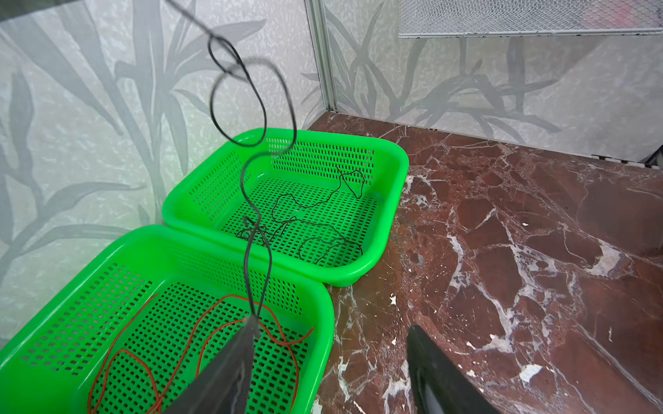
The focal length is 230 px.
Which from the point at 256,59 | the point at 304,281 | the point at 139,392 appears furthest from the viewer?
the point at 256,59

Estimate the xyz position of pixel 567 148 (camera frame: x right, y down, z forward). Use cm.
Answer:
(51.4, -11.7, 50.3)

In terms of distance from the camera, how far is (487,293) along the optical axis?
31.6cm

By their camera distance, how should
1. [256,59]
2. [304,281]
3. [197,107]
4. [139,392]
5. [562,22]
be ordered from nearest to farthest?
1. [304,281]
2. [139,392]
3. [562,22]
4. [197,107]
5. [256,59]

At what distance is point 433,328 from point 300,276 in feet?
0.607

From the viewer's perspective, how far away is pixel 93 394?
1.034 ft

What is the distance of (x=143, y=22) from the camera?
356 mm

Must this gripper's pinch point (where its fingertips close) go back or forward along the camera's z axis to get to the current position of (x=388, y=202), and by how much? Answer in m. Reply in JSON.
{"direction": "forward", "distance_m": 0.219}

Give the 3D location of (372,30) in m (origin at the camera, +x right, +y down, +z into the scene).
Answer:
(0.104, -0.401, 0.569)

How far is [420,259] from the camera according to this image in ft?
1.186

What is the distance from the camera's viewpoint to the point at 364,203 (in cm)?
44.5

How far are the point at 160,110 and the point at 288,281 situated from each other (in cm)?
36.8

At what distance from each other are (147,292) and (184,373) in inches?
6.19

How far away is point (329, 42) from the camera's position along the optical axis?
646 mm

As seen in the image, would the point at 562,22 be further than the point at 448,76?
No

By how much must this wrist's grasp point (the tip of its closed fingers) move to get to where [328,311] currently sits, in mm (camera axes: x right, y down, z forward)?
(-1, 51, 147)

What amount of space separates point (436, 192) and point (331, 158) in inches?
8.32

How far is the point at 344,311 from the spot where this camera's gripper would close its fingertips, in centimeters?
25.6

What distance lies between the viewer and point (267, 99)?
1.909 ft

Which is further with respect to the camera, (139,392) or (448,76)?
(448,76)

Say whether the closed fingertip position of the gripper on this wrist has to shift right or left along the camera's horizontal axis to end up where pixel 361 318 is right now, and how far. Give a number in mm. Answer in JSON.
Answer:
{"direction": "right", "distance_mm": 44}

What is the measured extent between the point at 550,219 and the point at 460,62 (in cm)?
35.2

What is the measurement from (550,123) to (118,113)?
809 millimetres

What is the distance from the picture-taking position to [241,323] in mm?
341

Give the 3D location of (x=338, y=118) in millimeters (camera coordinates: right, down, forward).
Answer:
(25, -239, 675)

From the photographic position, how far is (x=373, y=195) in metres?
0.456
